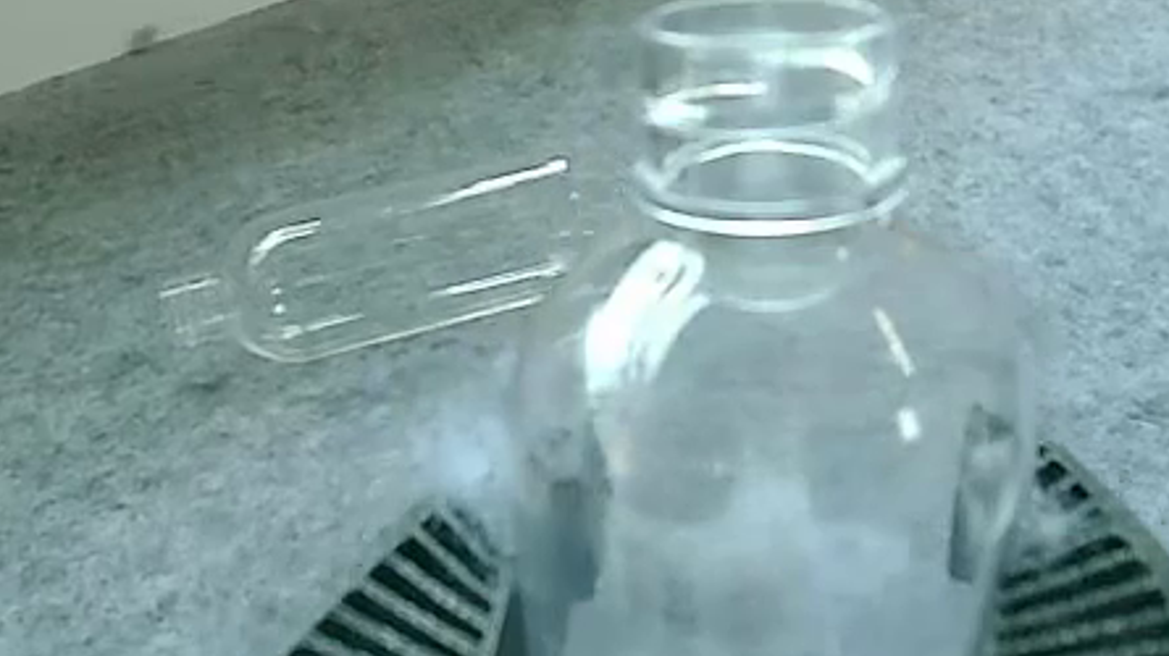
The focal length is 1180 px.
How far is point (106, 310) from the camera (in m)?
0.342
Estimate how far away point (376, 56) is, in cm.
46.8
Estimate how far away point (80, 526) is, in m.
0.276
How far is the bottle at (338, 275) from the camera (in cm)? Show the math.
Physical size ≈ 12.8 cm
Edge pixels: (168, 316), (592, 214)
Size in the image = √((592 − 168)² + (316 − 214)²) = 436 px
Distance from the camera = focal length × physical size / size in the image = 1180 × 12.8 / 436 = 34.6 cm
